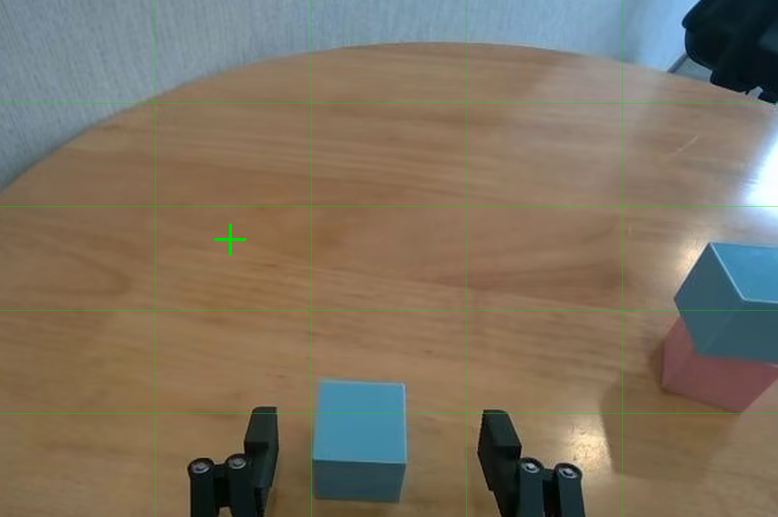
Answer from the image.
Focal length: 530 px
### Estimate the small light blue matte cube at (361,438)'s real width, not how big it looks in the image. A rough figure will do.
30 mm

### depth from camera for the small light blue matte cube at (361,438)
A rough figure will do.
169 mm

